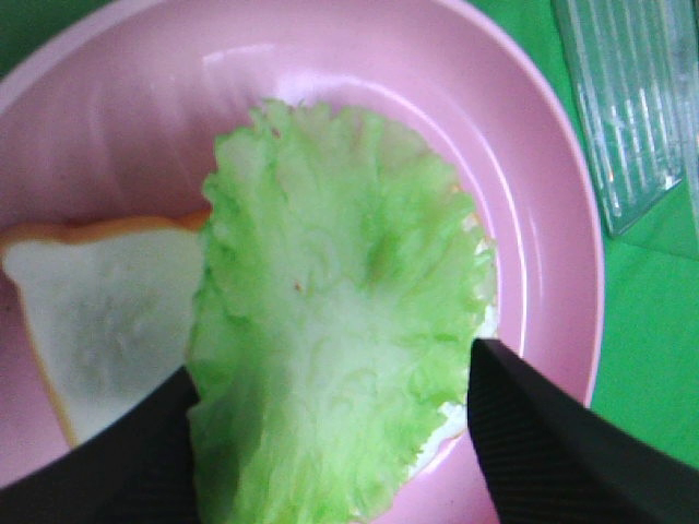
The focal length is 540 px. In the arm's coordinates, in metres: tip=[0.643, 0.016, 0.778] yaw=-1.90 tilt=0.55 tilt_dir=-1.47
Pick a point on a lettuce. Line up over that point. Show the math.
Lettuce: pixel (345, 294)
Spot straight below the gripper: (314, 356)
Error right in the picture ≈ 0.010 m
Error up in the picture ≈ 0.015 m
Picture right, in the arm's axes = (cos(yaw), sin(yaw)) = (cos(-1.90), sin(-1.90)) = (-0.323, -0.946)
Picture up, in the arm's axes = (-sin(yaw), cos(yaw)) = (0.946, -0.323)
Move = error right × picture right + error up × picture up = 0.010 × (-0.323, -0.946) + 0.015 × (0.946, -0.323) = (0.011, -0.014) m
Goal = tip + move = (0.643, 0.016) + (0.011, -0.014) = (0.654, 0.002) m
Distance to move = √(0.011² + (-0.014)²) = 0.018 m
Lined up to begin with (within 0.02 m)? 0.018 < 0.02, so yes
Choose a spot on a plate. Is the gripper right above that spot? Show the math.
Plate: pixel (113, 114)
Spot straight below the gripper: (314, 356)
Error right in the picture ≈ -0.042 m
Error up in the picture ≈ 0.058 m
Picture right, in the arm's axes = (cos(yaw), sin(yaw)) = (cos(-1.90), sin(-1.90)) = (-0.323, -0.946)
Picture up, in the arm's axes = (-sin(yaw), cos(yaw)) = (0.946, -0.323)
Move = error right × picture right + error up × picture up = -0.042 × (-0.323, -0.946) + 0.058 × (0.946, -0.323) = (0.068, 0.021) m
Goal = tip + move = (0.643, 0.016) + (0.068, 0.021) = (0.711, 0.037) m
Distance to move = √(0.068² + 0.021²) = 0.071 m
Lined up (within 0.02 m)? 0.071 ≥ 0.02, so no
